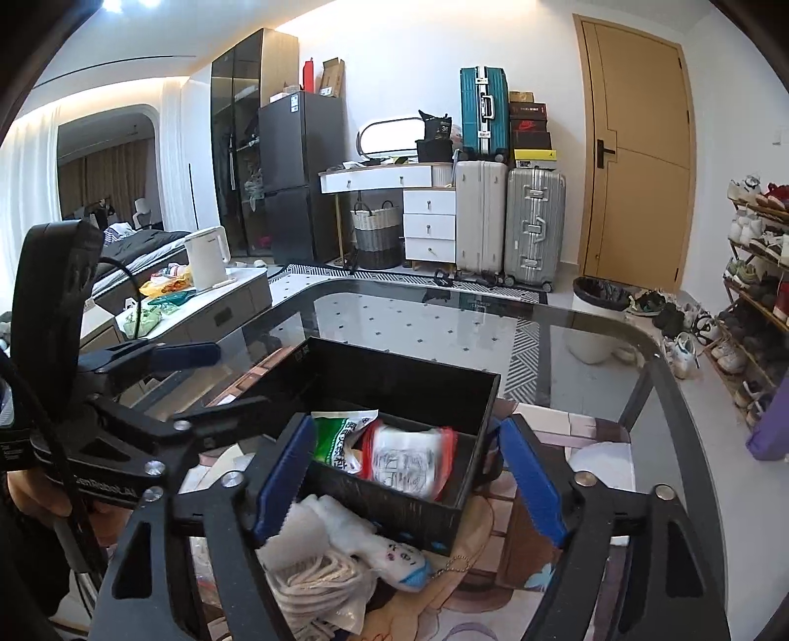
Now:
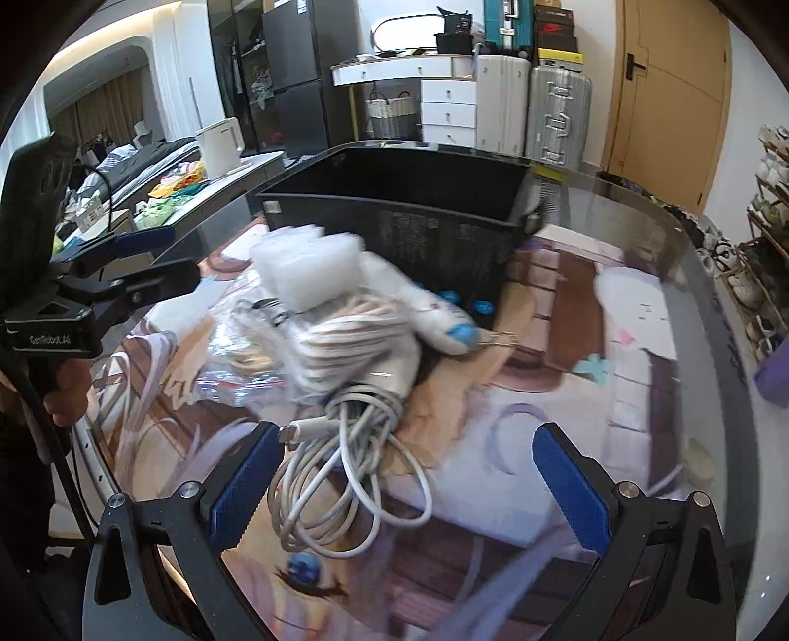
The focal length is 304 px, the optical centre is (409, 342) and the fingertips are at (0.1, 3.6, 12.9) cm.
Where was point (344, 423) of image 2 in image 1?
out of view
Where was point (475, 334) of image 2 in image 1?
[426, 575]
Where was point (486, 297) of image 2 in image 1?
[439, 540]
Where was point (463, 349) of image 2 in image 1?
[415, 590]
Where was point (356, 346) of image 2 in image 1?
[320, 604]
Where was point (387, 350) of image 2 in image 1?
[347, 599]
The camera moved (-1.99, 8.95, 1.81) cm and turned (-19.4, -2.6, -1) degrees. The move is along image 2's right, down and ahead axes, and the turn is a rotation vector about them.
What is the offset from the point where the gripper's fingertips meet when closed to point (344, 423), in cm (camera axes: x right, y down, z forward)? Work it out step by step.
In image 1: out of view, so can't triangulate
Estimated depth ~ 12.4 cm
Right of the camera ~ -2.8 cm
Down from the camera ~ 3.5 cm
Offset = (right, down, depth) - fingertips = (-2.8, 3.5, 12.4) - (0.1, 3.6, 12.9) = (-2.9, -0.1, -0.5) cm
Between the fingers? maybe
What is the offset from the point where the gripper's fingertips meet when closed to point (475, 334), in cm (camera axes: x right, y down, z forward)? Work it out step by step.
In image 1: (426, 575)
Lens distortion: too large to triangulate
Estimated depth ~ 15.5 cm
Right of the camera = (x - centre x) * depth / focal length = (475 - 409) * 15.5 / 304 = 3.4 cm
Down from the camera = (y - centre y) * depth / focal length = (334 - 342) * 15.5 / 304 = -0.4 cm
Offset = (right, down, depth) - fingertips = (3.4, -0.4, 15.5) - (0.1, 3.6, 12.9) = (3.3, -4.0, 2.6) cm
Between the fingers? no
